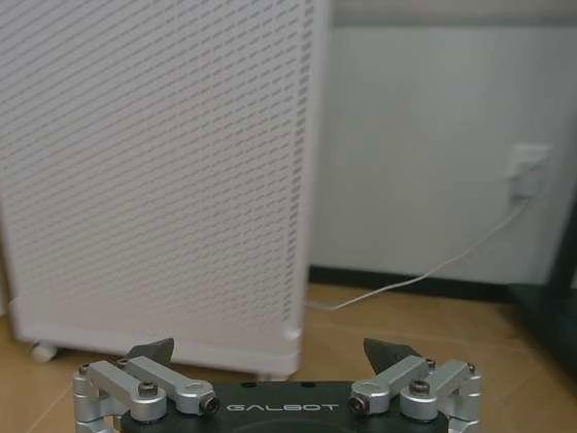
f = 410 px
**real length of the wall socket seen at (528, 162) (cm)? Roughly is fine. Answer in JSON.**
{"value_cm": 13}

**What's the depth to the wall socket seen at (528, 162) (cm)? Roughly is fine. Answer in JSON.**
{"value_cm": 98}

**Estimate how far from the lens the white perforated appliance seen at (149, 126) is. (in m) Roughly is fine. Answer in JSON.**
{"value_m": 0.61}

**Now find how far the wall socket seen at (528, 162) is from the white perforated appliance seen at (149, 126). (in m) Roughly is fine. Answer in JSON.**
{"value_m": 0.91}

